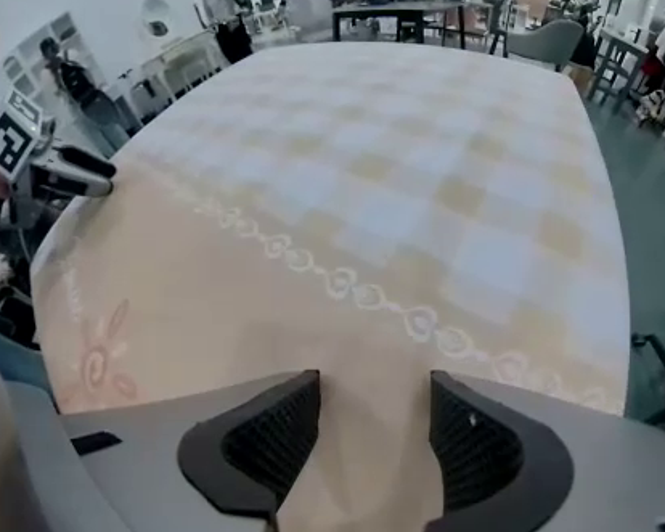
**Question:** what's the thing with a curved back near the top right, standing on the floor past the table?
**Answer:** it's a grey chair.

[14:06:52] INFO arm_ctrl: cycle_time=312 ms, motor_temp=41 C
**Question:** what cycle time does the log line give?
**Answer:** the cycle time is 312 ms.

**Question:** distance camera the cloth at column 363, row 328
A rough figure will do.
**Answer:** around 132 millimeters

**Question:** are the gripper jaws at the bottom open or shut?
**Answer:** open, with nothing between them

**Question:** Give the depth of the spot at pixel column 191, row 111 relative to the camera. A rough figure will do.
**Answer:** around 378 millimeters

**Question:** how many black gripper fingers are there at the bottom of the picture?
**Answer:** there are two black gripper fingers.

